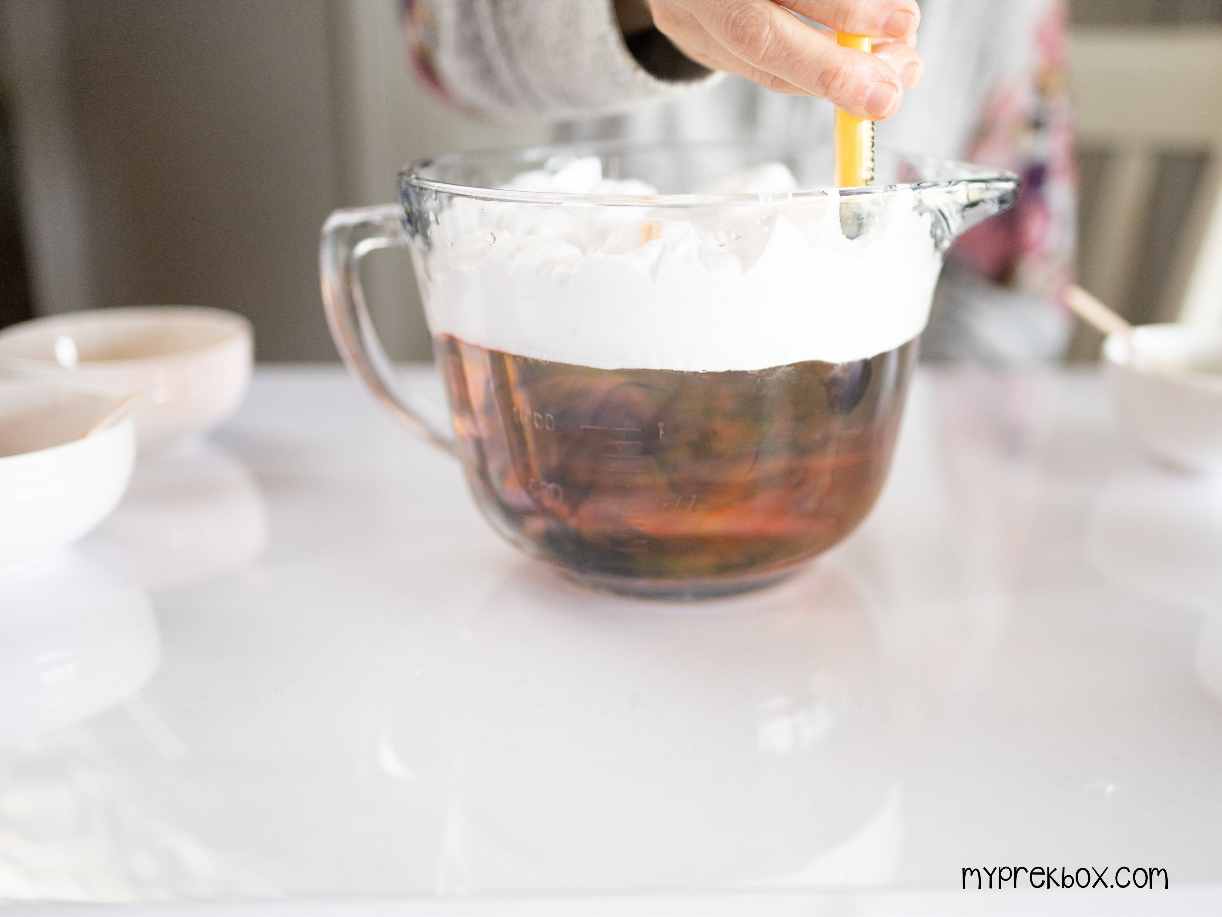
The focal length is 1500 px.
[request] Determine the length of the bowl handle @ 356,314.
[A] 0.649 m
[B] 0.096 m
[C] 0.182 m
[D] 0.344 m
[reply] B
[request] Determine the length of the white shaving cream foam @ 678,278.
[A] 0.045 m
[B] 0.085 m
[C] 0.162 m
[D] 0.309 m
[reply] C
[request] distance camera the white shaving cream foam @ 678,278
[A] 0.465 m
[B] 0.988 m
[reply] A
